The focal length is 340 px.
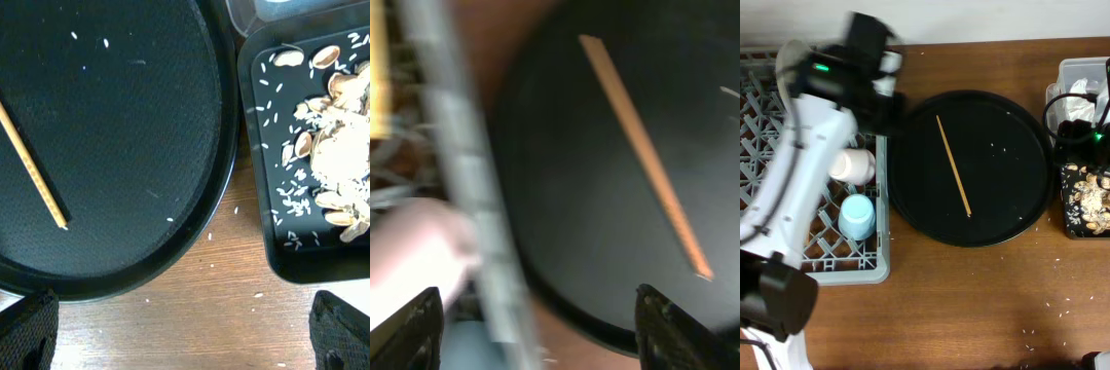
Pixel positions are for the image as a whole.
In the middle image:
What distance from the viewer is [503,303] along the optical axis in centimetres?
20.5

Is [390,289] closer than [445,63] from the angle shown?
Yes

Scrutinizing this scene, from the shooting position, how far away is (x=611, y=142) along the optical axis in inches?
11.95

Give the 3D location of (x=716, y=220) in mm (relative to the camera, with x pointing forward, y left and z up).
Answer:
(319, -152, -33)

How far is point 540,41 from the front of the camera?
0.290 metres

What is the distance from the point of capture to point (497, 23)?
0.950ft

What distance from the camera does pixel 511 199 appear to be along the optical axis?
0.971 feet

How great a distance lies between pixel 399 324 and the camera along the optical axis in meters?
0.069

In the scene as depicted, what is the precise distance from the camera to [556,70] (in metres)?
0.294

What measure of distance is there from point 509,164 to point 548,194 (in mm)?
44

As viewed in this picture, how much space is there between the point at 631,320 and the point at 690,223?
4.23 inches

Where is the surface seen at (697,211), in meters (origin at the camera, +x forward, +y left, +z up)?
(0.316, -0.132, -0.025)

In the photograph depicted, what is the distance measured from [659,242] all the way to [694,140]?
0.100 metres

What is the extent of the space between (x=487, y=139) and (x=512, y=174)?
0.037m

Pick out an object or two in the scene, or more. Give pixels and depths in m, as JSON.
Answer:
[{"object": "grey dishwasher rack", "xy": [464, 207], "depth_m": 0.231}, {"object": "wooden chopstick", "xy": [643, 154], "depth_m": 0.307}, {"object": "pale pink cup", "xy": [398, 268], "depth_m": 0.192}]

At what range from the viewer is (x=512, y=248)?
0.284 metres

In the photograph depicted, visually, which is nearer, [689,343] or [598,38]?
[689,343]

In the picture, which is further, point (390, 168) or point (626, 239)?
point (626, 239)
